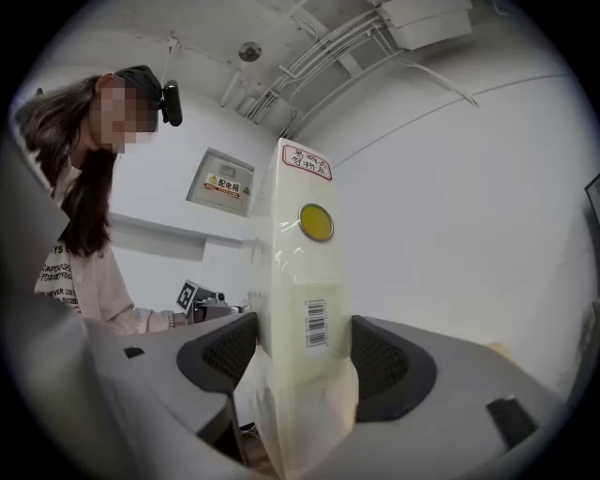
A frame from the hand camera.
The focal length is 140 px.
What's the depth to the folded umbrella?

not in frame

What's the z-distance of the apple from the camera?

not in the image

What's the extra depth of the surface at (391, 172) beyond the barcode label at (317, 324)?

0.657 metres

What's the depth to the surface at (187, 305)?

0.226 metres

